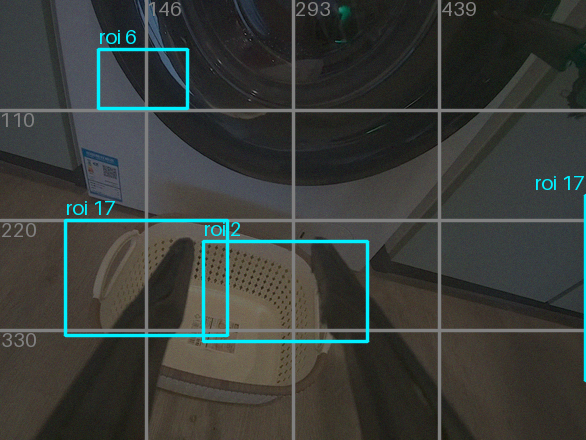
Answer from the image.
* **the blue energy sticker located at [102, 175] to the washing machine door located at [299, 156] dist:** 0.390 meters
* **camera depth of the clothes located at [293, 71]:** 0.403 meters
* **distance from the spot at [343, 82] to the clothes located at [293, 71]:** 0.069 meters
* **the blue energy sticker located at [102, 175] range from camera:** 0.544 meters
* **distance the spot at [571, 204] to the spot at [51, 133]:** 0.907 meters
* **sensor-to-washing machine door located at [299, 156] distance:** 0.438 meters
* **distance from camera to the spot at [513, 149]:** 0.463 meters
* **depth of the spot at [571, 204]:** 0.534 meters
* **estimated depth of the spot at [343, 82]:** 0.397 meters
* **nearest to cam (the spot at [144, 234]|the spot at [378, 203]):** the spot at [144, 234]
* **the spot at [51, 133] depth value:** 0.485 meters
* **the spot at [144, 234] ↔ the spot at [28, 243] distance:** 0.285 meters
